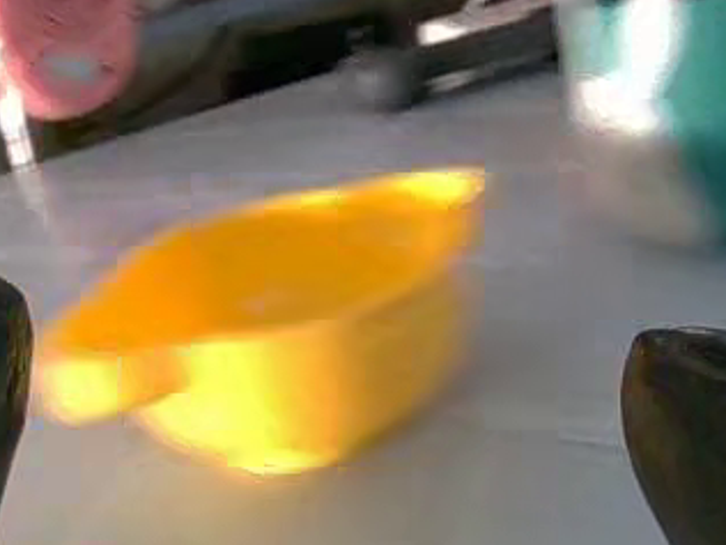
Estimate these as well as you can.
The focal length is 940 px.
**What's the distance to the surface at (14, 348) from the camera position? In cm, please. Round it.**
about 9 cm

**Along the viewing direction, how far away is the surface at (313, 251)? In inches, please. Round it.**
about 13 in

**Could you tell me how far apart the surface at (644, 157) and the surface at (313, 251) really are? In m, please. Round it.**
about 0.12 m

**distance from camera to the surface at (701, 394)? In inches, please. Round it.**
about 4 in

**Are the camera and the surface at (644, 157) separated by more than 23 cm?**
yep

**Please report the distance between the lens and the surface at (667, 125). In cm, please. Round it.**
about 33 cm

